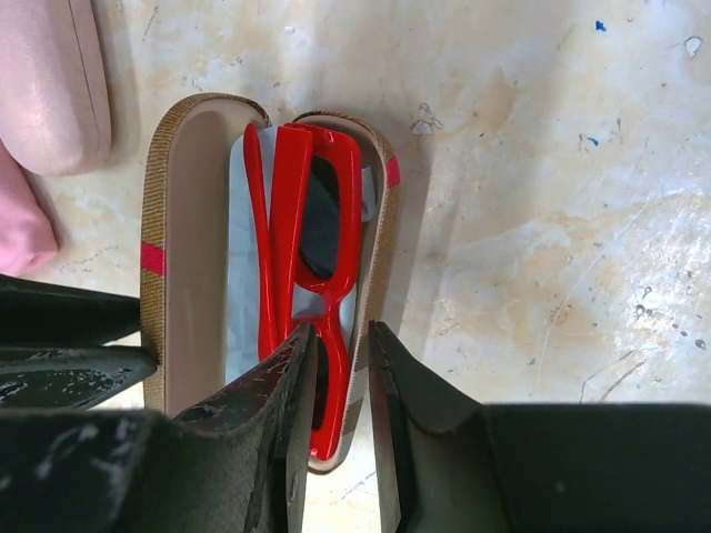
Operator: How much distance separates the camera from the surface at (432, 337) in millimetres? Just the number.
Robot: 187
Operator: Quick one: how much further out is the surface at (632, 282) than the surface at (167, 483) in millimetres? Just the number.
Robot: 112
Operator: How far is the surface at (50, 311) from me, looking through this camera in millimetres? Just the number.
Robot: 144
Operator: Determine whether the surface at (152, 146) is positioned at a distance of less than 60 millimeters from the camera. Answer yes or no.
Robot: no
Operator: What's the range from the camera to the surface at (406, 359) in millimetres? Just the number.
Robot: 106
Operator: What's the distance to the surface at (598, 325) from the camera position in millimetres? Just the number.
Robot: 157
